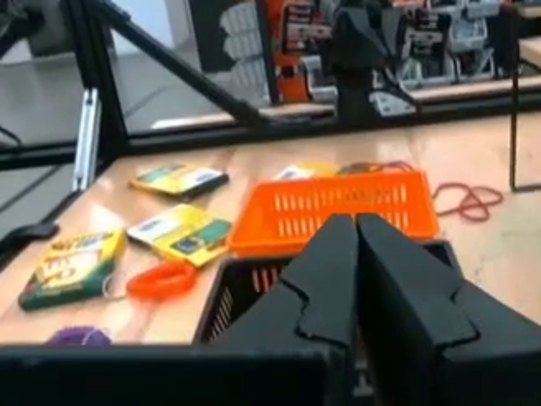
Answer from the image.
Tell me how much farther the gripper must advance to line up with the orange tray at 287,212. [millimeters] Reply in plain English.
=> Looking down the gripper's axis, the fingertips are behind the orange tray at 287,212 by 332 mm.
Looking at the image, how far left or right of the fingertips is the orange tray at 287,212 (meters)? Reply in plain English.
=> I need to move sideways to line up with the orange tray at 287,212, and the move is 0.019 m left.
